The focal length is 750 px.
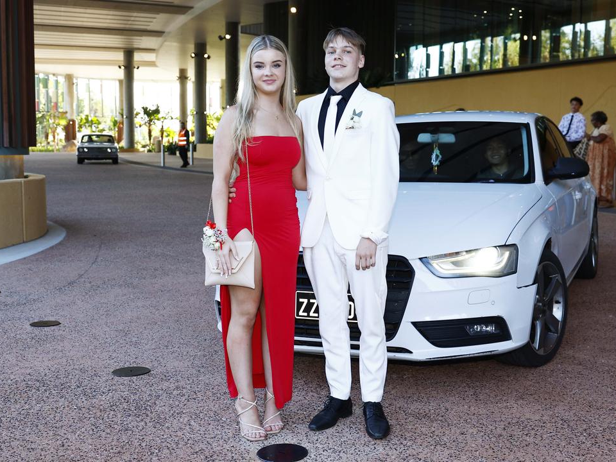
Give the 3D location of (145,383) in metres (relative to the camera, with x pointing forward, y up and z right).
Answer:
(4.21, -0.85, -0.90)

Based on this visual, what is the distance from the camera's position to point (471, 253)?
12.7 ft

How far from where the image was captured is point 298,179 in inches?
134

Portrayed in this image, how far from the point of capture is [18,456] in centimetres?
323

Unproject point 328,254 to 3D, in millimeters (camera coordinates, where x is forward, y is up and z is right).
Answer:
(3358, -105, 93)

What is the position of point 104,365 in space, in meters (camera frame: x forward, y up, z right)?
(4.55, -0.81, -1.22)

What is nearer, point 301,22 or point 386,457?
point 386,457

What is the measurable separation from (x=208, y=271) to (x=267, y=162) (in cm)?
53

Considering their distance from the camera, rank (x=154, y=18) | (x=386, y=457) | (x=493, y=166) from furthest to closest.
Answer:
(x=154, y=18) > (x=493, y=166) > (x=386, y=457)

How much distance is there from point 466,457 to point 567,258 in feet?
8.01

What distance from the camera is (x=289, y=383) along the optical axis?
3497mm

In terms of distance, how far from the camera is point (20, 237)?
9.23m

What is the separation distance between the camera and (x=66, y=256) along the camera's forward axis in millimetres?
8434

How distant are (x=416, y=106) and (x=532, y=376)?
23.7 m

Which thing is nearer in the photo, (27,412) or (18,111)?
(27,412)

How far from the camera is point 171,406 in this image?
12.6 feet

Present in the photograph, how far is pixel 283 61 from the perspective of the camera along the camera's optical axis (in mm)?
3271

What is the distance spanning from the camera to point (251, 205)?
323 centimetres

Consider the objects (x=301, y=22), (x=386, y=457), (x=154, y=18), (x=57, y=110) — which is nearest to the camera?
(x=386, y=457)

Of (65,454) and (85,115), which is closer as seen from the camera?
(65,454)

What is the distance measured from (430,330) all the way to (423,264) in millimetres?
335

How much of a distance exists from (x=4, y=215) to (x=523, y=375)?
6.72 m

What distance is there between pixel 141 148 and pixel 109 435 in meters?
62.9
